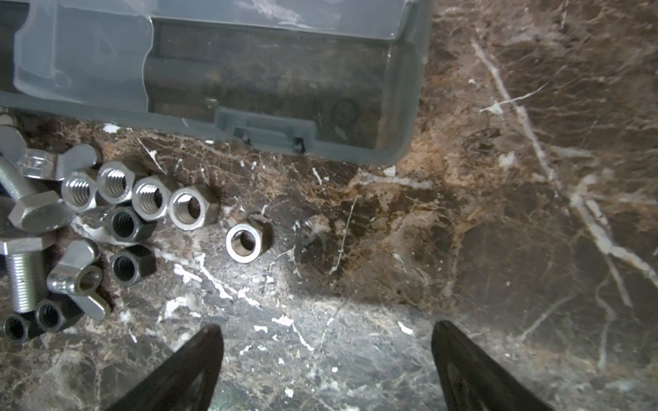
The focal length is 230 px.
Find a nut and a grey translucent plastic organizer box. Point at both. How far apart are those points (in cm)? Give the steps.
Nut: pixel (193, 207), depth ≈ 14.4 cm
Grey translucent plastic organizer box: pixel (291, 76), depth ≈ 13.3 cm
Offset in the image plane ≈ 9.5 cm
Depth offset = 14.4 - 13.3 = 1.1 cm
Straight-line distance = √(offset in the image plane² + depth offset²) = √(9.5² + 1.1²) = 9.6 cm
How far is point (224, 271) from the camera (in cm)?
14.6
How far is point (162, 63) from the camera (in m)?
0.139
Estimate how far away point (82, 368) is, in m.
0.162
